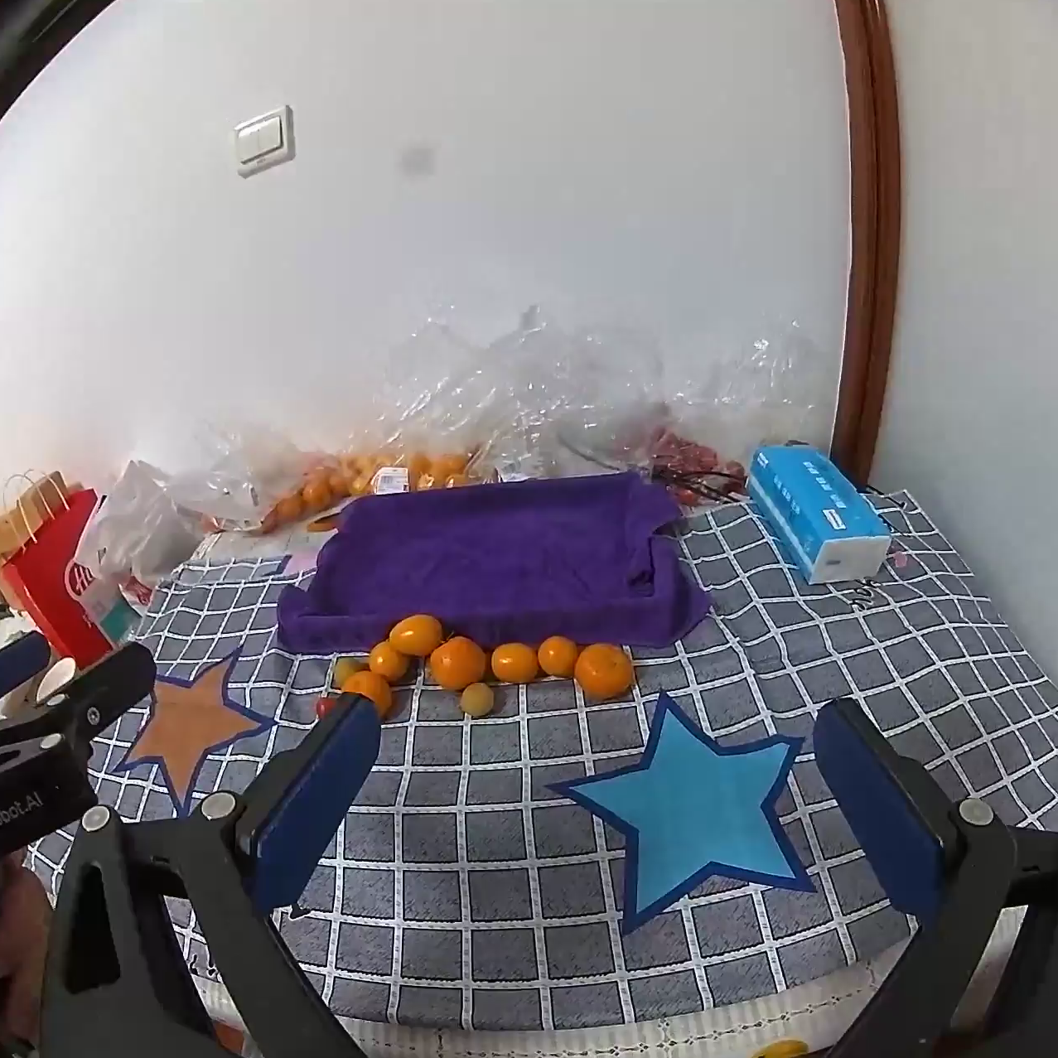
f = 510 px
Relative to the camera, the blue tissue pack at column 824, row 525 sits at a depth of 42.4 centimeters.
The span of the large orange at column 603, row 671 from edge to edge is 4.3 centimeters.
The large orange at column 603, row 671 appears at a camera distance of 35.9 centimeters.
